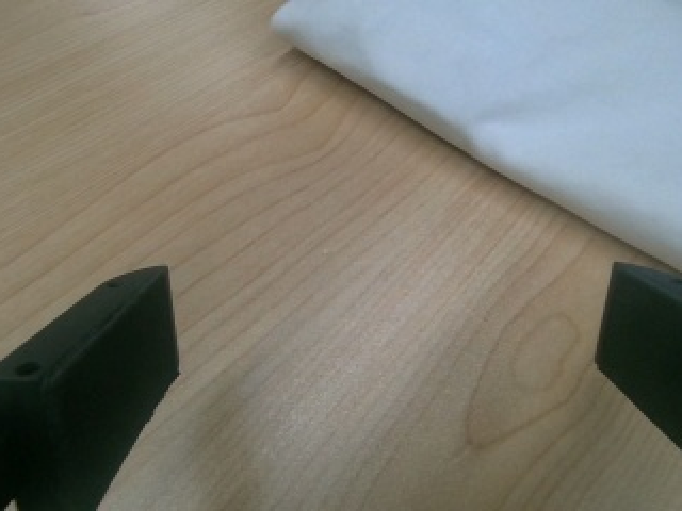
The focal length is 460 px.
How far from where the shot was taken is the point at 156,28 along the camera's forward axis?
197mm

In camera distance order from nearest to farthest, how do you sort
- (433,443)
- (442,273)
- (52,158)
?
(433,443), (442,273), (52,158)

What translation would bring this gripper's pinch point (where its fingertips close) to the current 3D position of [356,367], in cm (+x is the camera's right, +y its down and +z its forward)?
(-0.5, 2.1, 0.6)

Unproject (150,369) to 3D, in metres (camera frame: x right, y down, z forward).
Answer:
(-0.034, 0.020, 0.082)

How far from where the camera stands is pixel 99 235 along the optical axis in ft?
0.465

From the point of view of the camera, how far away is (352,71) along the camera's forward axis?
0.527 feet

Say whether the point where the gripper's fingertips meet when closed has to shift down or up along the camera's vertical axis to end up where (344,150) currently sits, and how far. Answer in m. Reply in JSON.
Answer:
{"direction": "up", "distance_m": 0.044}

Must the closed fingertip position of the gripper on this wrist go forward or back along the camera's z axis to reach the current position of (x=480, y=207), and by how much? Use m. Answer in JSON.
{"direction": "forward", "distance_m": 0.032}

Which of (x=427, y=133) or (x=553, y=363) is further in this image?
(x=427, y=133)

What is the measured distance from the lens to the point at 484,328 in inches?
4.91

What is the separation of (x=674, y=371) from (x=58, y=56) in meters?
0.228

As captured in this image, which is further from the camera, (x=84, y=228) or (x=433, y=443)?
(x=84, y=228)

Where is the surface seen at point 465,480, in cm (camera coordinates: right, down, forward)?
(2.9, 5.2, 10.6)

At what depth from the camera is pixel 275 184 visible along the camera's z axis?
0.151 meters

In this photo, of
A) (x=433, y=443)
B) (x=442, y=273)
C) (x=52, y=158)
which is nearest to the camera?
(x=433, y=443)

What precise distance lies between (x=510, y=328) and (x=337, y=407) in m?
0.051

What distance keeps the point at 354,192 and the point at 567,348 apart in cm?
7.6

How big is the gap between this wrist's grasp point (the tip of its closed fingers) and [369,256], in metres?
0.024

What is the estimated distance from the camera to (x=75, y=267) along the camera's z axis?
136mm

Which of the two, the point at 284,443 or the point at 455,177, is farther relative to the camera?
the point at 455,177

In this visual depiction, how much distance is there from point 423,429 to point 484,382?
2.0 centimetres

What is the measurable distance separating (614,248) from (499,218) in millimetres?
34

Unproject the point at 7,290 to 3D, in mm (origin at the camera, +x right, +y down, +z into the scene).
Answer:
(-97, 10, 132)

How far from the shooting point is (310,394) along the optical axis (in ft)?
0.381

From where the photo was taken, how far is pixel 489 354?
12.1 cm

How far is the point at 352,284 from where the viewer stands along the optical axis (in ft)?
0.433
